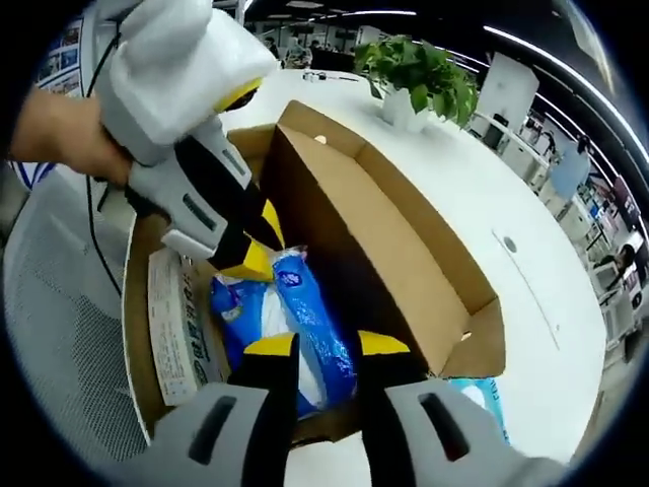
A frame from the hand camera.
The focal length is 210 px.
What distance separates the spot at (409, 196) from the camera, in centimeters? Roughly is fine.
27
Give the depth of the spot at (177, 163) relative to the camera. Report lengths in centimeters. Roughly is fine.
9
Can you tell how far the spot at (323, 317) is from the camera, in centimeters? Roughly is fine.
14
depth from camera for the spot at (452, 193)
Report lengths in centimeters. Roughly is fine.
36
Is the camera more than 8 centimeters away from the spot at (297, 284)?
Yes.
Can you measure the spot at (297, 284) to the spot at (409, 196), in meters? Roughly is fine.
0.19
